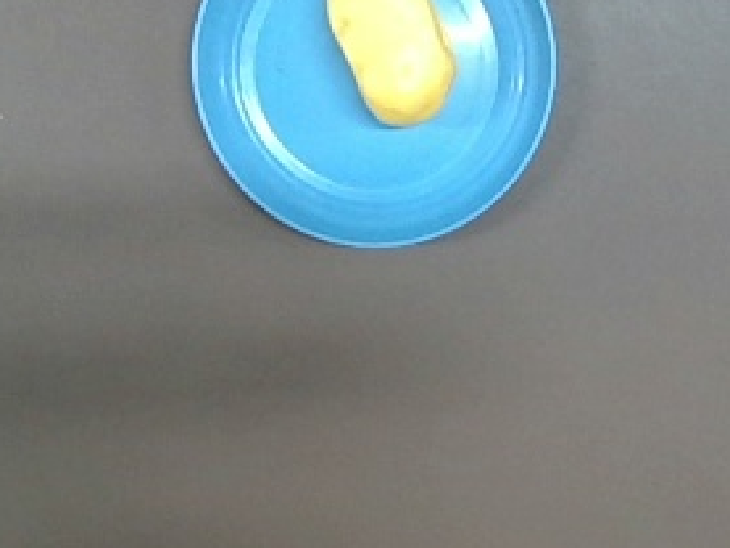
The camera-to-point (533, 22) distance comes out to 21.3in.
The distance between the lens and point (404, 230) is 22.4in.
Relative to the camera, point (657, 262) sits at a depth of 22.6in.
